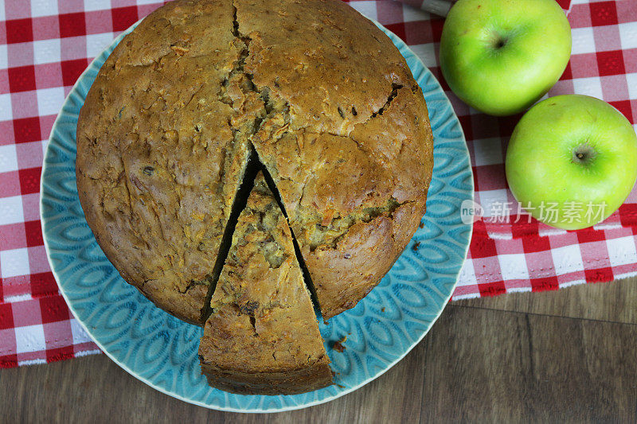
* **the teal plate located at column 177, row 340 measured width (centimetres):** 27
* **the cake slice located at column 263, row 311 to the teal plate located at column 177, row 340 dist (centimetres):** 11
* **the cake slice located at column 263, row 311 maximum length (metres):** 0.12
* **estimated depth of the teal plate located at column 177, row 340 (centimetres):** 49
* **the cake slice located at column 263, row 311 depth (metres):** 0.41
